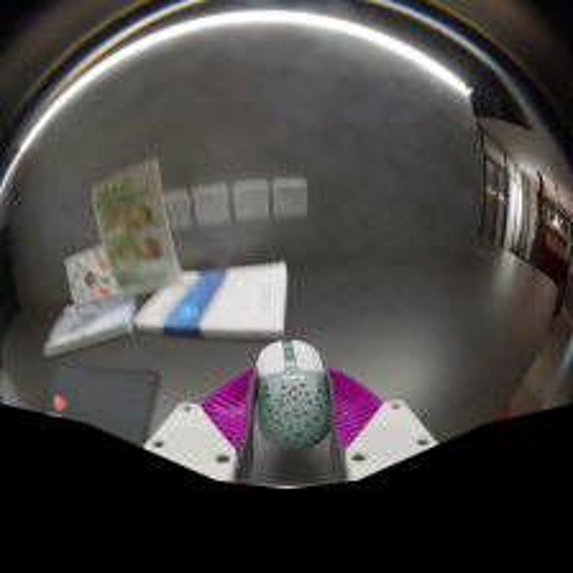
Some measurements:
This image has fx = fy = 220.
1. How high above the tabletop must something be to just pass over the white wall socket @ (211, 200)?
Its top is 9.2 inches up.
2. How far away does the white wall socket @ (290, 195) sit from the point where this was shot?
21.1 inches, roughly.
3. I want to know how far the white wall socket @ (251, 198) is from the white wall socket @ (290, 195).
About 3.8 inches, straight-line.
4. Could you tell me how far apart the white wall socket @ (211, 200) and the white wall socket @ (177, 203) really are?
approx 3.4 inches
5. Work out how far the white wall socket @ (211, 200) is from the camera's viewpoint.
The depth is 19.7 inches.
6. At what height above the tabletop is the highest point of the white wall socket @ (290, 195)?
Its top is 9.0 inches up.
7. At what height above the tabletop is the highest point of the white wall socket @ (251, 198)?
It reaches 9.2 inches.
